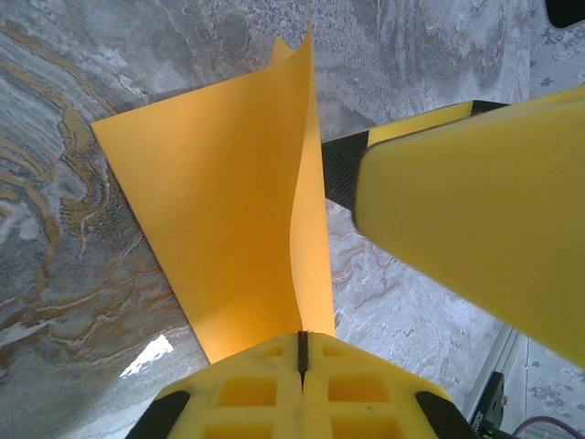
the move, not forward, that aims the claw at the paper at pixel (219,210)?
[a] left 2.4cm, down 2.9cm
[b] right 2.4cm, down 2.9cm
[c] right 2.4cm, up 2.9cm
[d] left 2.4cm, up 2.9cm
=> d
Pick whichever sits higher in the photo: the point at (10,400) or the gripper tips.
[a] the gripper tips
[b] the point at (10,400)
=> a
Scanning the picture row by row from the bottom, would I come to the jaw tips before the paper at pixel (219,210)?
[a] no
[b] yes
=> b
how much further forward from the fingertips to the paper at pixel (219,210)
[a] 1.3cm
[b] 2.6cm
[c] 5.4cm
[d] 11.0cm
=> b
